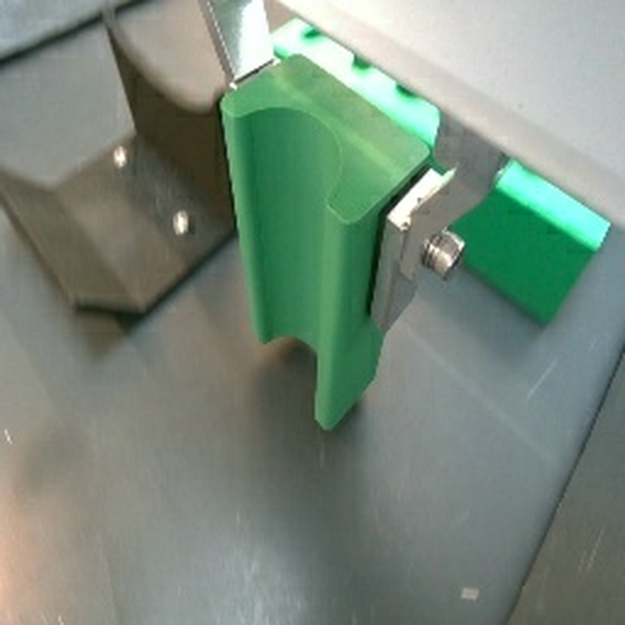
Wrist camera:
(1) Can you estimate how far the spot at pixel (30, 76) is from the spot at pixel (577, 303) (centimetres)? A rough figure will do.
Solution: 46 centimetres.
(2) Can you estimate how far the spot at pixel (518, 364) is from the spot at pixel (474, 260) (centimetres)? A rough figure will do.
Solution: 5 centimetres.
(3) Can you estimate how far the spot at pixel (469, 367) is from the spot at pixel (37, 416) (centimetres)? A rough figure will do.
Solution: 23 centimetres.
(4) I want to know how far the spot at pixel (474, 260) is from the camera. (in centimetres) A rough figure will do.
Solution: 23 centimetres.
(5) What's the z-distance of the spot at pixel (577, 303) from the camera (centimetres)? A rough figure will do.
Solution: 23 centimetres.
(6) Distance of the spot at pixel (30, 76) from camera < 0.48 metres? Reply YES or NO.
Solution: YES.
